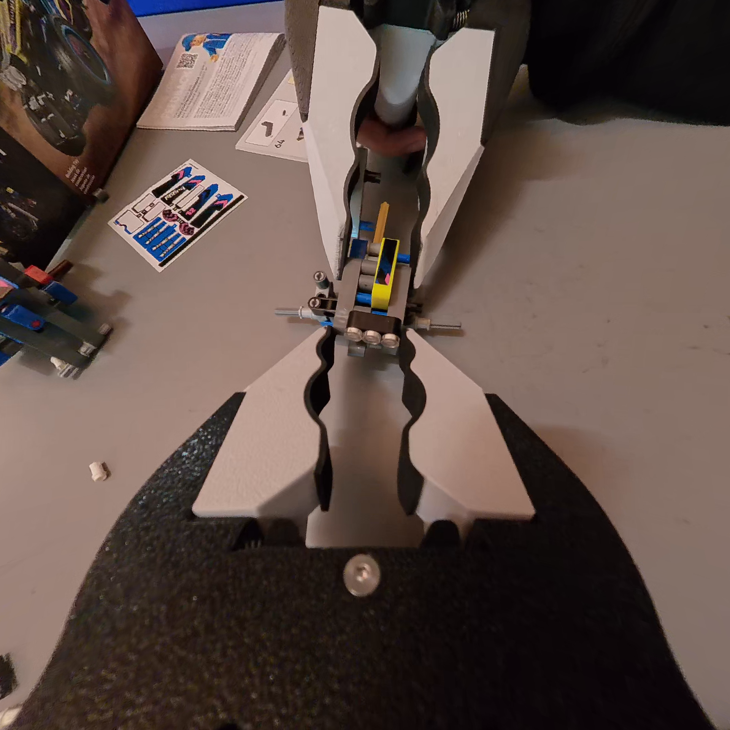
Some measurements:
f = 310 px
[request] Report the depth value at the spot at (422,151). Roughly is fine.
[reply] It's 0.22 metres away.
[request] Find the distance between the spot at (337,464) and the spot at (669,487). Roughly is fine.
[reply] Somewhere around 0.15 metres.
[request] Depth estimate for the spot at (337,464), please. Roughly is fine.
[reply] Depth: 0.15 metres.
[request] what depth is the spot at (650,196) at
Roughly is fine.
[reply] Depth: 0.19 metres.
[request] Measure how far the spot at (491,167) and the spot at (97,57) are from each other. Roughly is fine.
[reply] My estimate is 0.32 metres.
